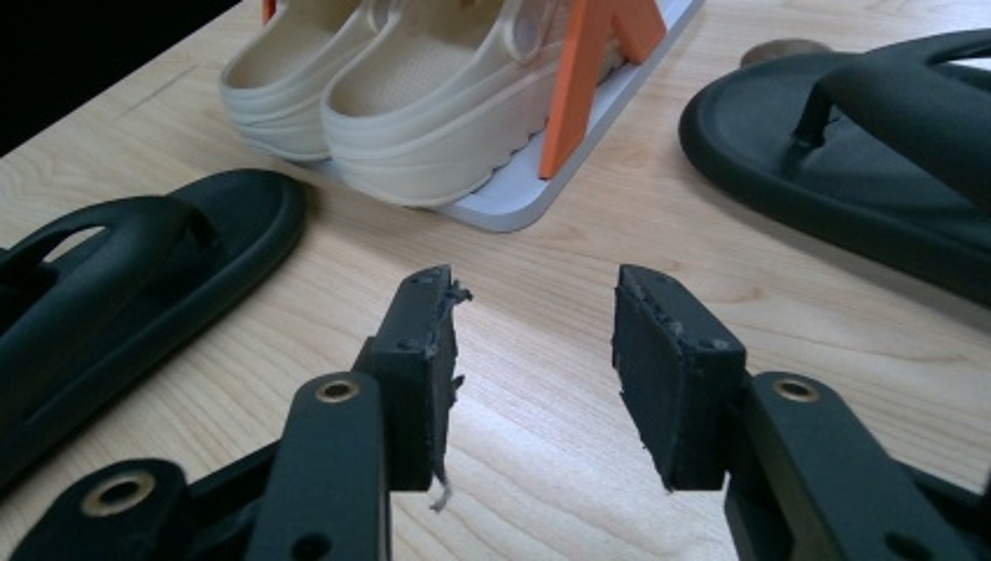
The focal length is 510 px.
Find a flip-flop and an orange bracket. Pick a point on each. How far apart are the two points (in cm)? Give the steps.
Flip-flop: pixel (104, 307), depth ≈ 21.1 cm
Orange bracket: pixel (641, 38), depth ≈ 28.3 cm
Difference across the image ≈ 28.6 cm
Depth difference = 28.3 - 21.1 = 7.2 cm
Straight-line distance = √(difference across the image² + depth difference²) = √(28.6² + 7.2²) = 29.5 cm
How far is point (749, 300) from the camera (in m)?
0.202
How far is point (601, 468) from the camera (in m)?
0.175
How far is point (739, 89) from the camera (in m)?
0.247
